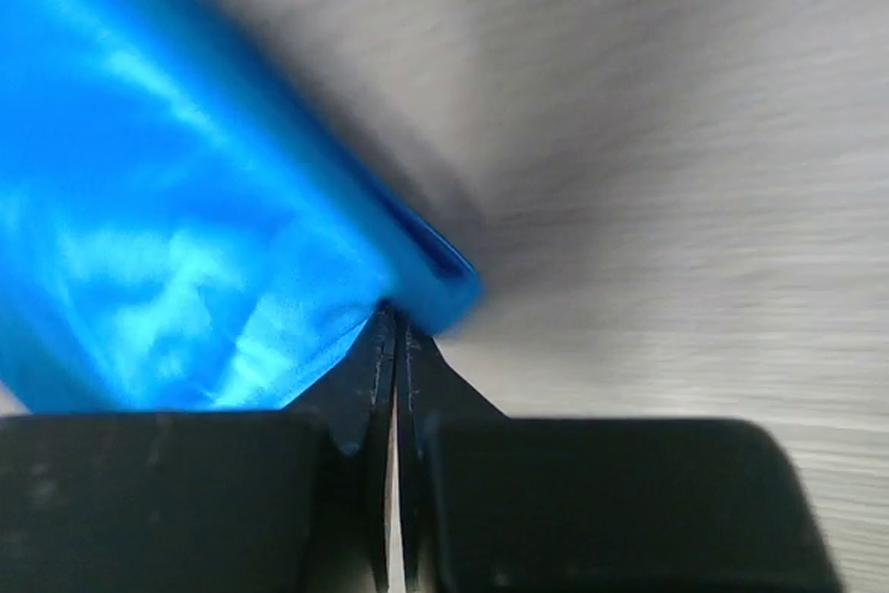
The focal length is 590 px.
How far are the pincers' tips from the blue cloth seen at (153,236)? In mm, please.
The blue cloth seen at (153,236) is located 79 millimetres from the end effector's fingertips.
